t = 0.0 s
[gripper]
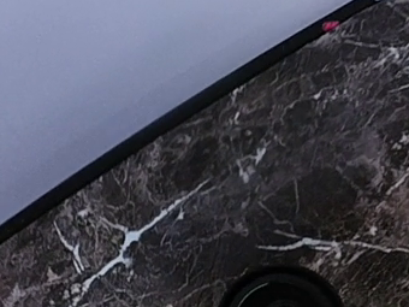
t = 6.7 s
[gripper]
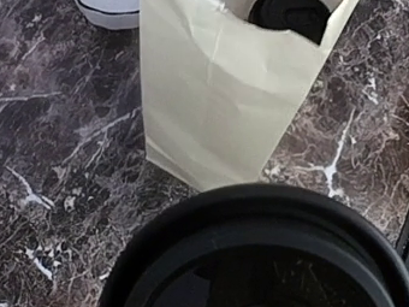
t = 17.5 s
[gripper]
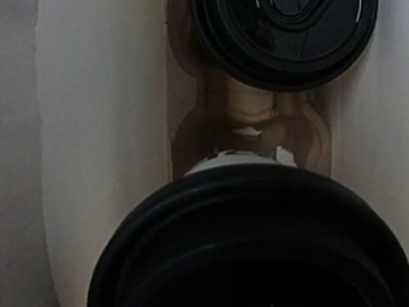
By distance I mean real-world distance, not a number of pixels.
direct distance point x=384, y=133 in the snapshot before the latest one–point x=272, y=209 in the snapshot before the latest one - 45.5 cm
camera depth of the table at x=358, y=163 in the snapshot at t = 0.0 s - 40.5 cm
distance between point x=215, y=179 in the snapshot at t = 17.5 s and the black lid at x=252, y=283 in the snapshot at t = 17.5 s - 2.4 cm
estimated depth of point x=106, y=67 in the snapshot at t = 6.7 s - 48.2 cm
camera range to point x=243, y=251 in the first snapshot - 39.5 cm
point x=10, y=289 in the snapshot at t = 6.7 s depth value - 36.5 cm
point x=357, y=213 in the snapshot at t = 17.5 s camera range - 9.3 cm
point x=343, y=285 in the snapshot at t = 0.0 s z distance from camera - 35.7 cm
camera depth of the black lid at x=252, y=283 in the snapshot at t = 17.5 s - 8.4 cm
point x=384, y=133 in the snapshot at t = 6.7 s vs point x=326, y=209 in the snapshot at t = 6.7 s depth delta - 40.3 cm
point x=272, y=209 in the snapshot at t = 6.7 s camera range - 10.1 cm
